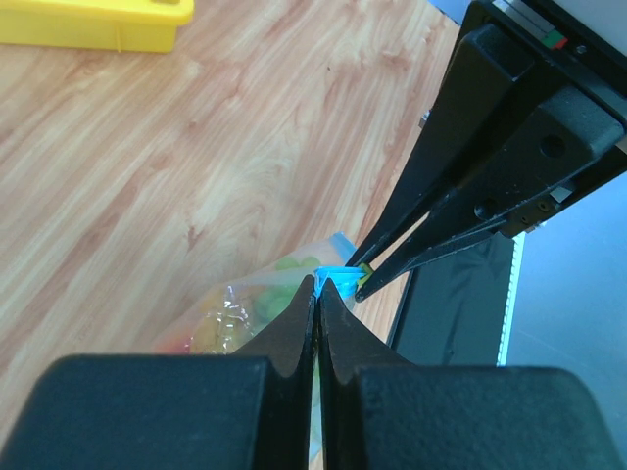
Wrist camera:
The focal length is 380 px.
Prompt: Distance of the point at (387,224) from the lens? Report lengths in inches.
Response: ~6.5 inches

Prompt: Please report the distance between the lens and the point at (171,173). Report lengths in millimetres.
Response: ~334 millimetres

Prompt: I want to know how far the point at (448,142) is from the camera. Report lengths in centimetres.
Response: ~13.6 centimetres

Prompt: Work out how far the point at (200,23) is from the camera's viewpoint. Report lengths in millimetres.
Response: ~397 millimetres

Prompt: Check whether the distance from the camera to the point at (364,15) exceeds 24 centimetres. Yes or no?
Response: yes

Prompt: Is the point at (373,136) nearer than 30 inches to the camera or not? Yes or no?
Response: yes

